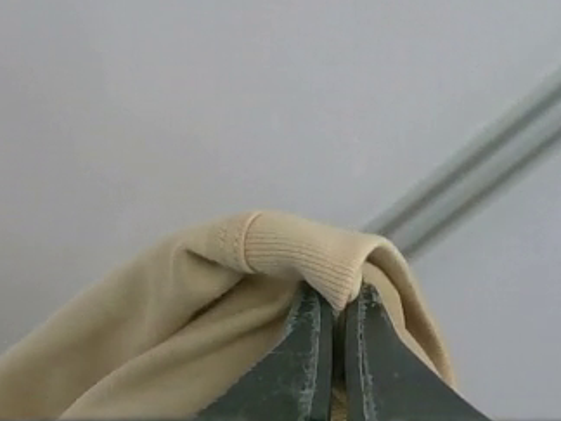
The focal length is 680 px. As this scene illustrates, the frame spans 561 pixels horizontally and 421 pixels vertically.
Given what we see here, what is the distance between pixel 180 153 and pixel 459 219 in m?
0.189

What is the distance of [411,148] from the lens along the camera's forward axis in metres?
0.418

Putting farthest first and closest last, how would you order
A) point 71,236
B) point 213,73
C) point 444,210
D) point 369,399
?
1. point 444,210
2. point 71,236
3. point 213,73
4. point 369,399

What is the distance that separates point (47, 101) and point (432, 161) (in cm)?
23.0

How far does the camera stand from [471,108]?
0.404 meters

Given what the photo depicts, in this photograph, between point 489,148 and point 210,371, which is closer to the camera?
point 210,371

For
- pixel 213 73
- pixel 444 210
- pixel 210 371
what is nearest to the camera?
pixel 210 371

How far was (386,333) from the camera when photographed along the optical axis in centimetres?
11.0

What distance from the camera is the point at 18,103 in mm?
338

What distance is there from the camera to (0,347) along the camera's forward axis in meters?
0.466

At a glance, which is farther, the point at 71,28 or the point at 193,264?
the point at 71,28

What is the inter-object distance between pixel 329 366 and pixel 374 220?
0.363m

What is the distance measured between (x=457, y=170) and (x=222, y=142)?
0.157m

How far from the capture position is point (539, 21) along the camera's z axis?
1.212 feet

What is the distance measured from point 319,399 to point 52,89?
11.35 inches

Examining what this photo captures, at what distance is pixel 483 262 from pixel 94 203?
25.0 centimetres

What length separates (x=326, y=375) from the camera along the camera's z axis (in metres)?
0.095

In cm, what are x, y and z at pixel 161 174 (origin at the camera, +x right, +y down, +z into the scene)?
(-6.6, -2.1, 39.1)

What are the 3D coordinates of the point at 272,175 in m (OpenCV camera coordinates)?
(-0.004, -0.021, 0.410)

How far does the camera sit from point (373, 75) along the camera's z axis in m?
0.373

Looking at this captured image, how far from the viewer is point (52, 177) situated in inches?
14.78

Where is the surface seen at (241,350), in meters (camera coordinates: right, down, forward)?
(-0.008, 0.029, 0.143)
